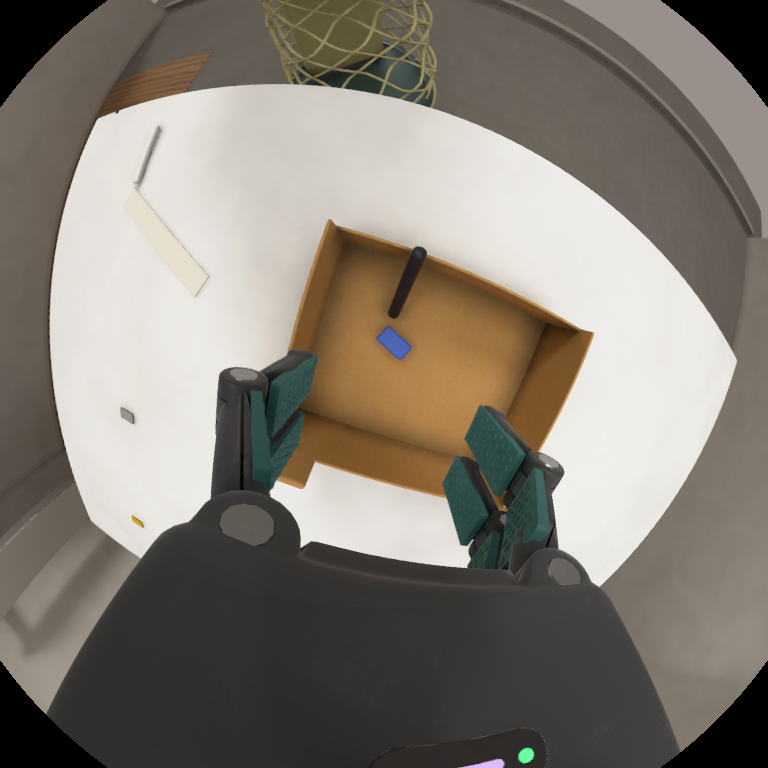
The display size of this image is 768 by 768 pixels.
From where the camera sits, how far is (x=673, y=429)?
1.455 ft

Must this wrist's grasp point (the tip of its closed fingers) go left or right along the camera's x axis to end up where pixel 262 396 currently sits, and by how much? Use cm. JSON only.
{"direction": "left", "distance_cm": 3.4}

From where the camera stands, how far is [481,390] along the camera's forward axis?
412mm

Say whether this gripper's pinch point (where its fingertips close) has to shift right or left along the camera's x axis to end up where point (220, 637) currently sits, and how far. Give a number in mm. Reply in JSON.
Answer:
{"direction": "left", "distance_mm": 17}

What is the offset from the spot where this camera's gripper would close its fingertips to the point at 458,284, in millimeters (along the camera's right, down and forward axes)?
(101, -161, 239)

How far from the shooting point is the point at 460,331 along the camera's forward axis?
1.265 ft

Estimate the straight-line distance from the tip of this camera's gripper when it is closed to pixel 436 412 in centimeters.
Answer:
30.8

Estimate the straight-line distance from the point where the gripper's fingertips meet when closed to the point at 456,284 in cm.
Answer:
30.4

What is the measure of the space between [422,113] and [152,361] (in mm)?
619

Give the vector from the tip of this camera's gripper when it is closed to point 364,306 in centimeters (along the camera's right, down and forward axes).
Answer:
(-2.7, -13.0, 25.0)

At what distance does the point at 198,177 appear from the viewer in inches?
12.23

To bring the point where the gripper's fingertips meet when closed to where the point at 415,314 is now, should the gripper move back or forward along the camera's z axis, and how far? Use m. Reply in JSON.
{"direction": "forward", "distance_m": 0.253}

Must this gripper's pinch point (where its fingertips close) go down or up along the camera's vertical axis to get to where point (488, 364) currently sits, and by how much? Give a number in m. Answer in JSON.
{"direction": "up", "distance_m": 0.053}

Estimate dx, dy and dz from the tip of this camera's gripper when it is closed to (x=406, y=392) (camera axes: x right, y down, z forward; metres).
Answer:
(0.032, -0.012, 0.288)

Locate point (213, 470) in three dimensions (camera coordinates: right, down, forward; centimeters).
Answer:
(-3.6, 1.8, 5.1)

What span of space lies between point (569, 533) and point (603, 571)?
404 millimetres

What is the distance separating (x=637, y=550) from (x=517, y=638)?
303.7 cm

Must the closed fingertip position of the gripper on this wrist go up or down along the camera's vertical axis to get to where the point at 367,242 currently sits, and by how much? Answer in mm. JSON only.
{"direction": "up", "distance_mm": 187}

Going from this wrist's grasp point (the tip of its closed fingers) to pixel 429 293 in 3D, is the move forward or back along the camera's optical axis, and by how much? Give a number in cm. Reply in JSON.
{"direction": "forward", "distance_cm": 24.4}

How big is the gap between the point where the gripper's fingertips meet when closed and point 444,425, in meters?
0.320
